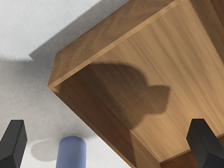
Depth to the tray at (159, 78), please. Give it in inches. ~6.4 inches
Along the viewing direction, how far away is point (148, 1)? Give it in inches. ~4.7 inches
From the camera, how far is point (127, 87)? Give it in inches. ~6.5 inches
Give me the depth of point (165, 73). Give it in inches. ~6.3 inches
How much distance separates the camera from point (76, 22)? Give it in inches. ~5.6 inches
